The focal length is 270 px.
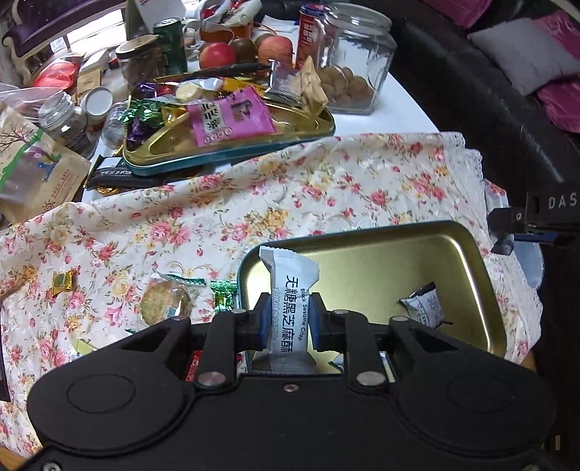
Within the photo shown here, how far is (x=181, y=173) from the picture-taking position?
32.9 centimetres

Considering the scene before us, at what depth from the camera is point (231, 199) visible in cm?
33.4

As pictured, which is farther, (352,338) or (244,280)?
(244,280)

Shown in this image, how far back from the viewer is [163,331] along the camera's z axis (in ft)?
0.28

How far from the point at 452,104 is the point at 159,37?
81.4 cm

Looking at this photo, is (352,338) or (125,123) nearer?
(352,338)

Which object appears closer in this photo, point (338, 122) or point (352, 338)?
point (352, 338)

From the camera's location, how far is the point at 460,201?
37.0 cm

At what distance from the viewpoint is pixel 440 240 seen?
33.4 cm

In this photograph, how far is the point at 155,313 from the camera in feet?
0.79

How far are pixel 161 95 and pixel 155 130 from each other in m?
0.08

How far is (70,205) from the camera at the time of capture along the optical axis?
0.26 meters

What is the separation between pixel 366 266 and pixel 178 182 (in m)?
0.26

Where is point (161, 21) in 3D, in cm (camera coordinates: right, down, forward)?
(-25.2, -41.2, 34.7)

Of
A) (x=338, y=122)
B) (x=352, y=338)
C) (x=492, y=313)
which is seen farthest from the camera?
(x=338, y=122)

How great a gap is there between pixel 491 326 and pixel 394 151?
29.3 centimetres

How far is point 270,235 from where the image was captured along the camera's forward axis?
317mm

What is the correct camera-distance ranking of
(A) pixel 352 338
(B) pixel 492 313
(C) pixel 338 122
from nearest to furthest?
(A) pixel 352 338 < (B) pixel 492 313 < (C) pixel 338 122

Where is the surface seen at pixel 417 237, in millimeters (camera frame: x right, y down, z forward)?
(165, 2, 330)

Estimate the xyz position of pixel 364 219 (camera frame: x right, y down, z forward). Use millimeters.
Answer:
(92, -22, 340)

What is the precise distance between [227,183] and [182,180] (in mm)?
62

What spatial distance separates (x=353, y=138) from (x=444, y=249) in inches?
7.80

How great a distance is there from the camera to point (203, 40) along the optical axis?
18.90 inches
